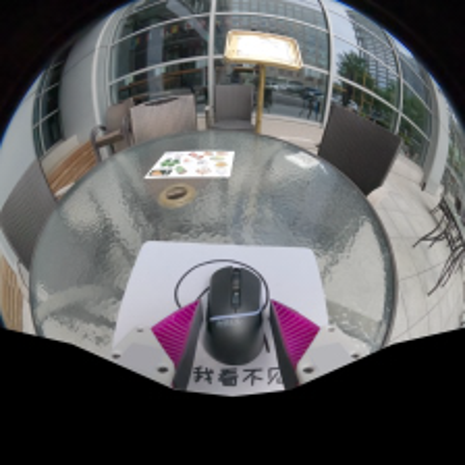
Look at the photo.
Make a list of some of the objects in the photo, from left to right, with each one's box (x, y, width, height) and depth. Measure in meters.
- black metal chair: [89, 98, 46, 64]; 2.025 m
- black metal chair: [129, 93, 68, 50]; 1.045 m
- sticker sheet: [145, 152, 90, 27]; 0.442 m
- black metal chair: [206, 85, 49, 46]; 1.935 m
- black metal chair: [299, 95, 19, 23]; 2.114 m
- black metal chair: [318, 104, 83, 91]; 0.746 m

